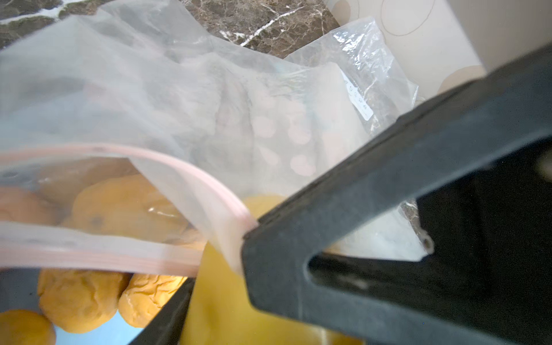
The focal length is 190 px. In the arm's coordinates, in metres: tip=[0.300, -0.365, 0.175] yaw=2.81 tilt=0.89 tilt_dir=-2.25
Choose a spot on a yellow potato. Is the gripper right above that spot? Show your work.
Yellow potato: pixel (79, 295)
Going straight down, the gripper lands at: (223, 262)
Offset right in the image ≈ -0.113 m
Offset up in the image ≈ -0.017 m
Image right, in the arm's axes = (cos(yaw), sin(yaw)) = (cos(2.81), sin(2.81)) = (-0.946, 0.326)
Image up, in the arm's axes = (-sin(yaw), cos(yaw)) = (-0.326, -0.946)
Move = offset right × image right + offset up × image up = -0.113 × (-0.946, 0.326) + (-0.017) × (-0.326, -0.946) = (0.112, -0.021) m
Goal = tip + move = (0.300, -0.365) + (0.112, -0.021) = (0.412, -0.386) m
Distance to move = √(0.112² + (-0.021)²) = 0.114 m
Lined up (within 0.02 m)? 0.114 ≥ 0.02, so no
